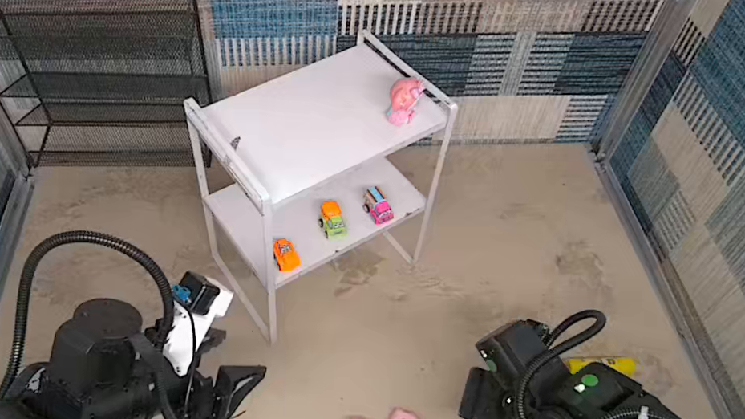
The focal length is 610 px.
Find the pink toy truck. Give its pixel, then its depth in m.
(381, 213), 0.898 m
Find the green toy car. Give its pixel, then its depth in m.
(331, 219), 0.882 m
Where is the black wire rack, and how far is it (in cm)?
(84, 73), 112.0 cm
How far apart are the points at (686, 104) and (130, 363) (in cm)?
98.9
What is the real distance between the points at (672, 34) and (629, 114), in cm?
18.2
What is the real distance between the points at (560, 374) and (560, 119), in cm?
73.1
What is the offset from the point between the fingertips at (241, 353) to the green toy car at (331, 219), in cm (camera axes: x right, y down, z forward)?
11.3, -14.6, 20.6
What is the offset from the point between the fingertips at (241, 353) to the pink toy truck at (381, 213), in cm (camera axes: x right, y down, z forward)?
18.8, -15.5, 22.2
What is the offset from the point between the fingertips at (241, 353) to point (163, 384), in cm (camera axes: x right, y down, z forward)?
-6.5, 0.5, -10.6
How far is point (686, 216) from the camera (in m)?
1.029
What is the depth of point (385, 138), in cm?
78.6
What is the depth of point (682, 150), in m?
1.033
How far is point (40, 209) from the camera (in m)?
1.163
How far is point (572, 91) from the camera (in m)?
1.181
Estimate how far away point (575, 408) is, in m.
0.580
